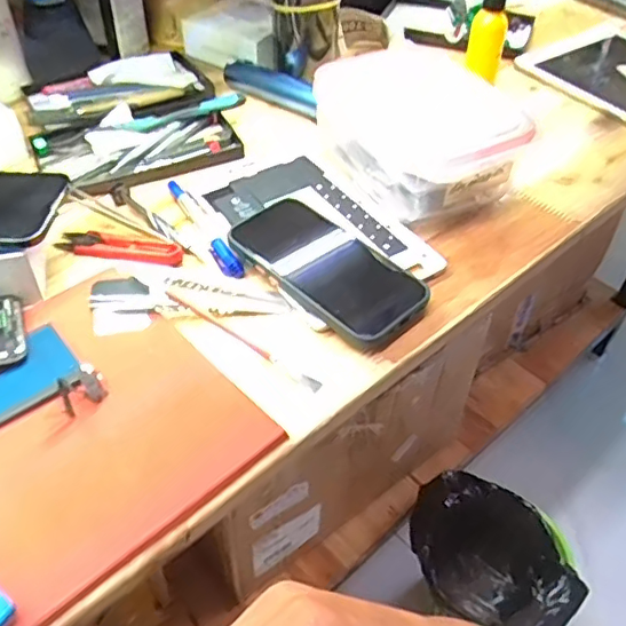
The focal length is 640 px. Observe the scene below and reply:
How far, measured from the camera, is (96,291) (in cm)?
44.6

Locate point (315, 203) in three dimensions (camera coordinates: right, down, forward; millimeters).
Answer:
(2, -92, 535)

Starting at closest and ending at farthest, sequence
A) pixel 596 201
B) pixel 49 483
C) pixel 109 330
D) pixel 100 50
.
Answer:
pixel 49 483
pixel 109 330
pixel 596 201
pixel 100 50

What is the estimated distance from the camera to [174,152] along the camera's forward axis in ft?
1.861

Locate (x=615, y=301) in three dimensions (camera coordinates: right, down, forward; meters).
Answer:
(0.559, -0.021, 1.183)

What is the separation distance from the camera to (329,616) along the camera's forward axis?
0.219 meters

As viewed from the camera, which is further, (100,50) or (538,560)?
(538,560)

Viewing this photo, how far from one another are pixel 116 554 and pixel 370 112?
38.0cm

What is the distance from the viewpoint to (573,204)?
599mm

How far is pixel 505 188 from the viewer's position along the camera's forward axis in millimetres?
526

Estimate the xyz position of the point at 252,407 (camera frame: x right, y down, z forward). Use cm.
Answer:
(-3.7, 5.8, 38.9)

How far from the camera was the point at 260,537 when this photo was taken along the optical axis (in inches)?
30.33

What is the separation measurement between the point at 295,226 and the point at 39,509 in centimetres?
26.0

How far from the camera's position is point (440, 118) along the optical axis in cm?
49.5

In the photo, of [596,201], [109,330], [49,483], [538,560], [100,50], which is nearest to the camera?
[49,483]

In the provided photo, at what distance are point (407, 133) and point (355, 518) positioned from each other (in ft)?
2.039

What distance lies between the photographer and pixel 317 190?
1.784 ft

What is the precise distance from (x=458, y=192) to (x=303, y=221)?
12.0 centimetres

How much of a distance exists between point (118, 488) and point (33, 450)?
0.056 meters

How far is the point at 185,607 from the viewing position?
34.07 inches

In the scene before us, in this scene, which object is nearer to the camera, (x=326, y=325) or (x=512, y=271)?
(x=326, y=325)

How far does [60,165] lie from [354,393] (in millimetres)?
337

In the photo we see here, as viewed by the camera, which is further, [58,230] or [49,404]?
[58,230]
